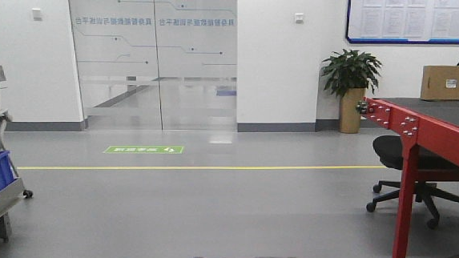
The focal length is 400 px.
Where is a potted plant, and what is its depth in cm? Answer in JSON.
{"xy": [351, 70], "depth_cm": 433.6}
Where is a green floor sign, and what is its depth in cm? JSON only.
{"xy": [114, 148], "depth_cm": 388.3}
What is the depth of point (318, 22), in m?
4.379
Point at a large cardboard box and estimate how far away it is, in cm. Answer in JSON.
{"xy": [445, 82], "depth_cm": 175.7}
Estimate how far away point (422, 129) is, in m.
1.382
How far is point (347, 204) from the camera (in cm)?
260.4
